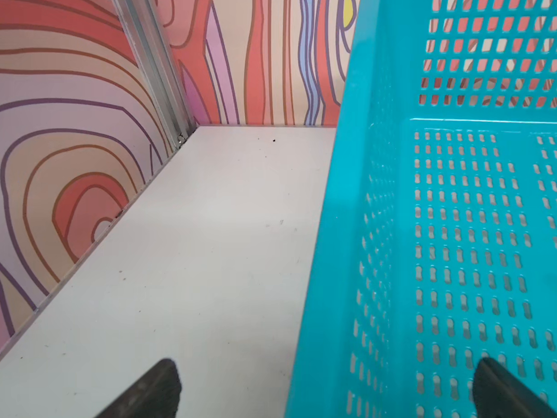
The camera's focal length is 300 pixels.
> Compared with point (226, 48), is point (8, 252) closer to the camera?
yes
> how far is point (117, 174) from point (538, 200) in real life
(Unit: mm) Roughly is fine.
Around 449 millimeters, point to point.
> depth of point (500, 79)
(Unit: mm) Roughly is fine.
Its depth is about 222 millimeters.
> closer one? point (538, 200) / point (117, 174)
Point (538, 200), I think.
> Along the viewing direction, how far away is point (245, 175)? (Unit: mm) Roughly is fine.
I'd say 369 millimeters.
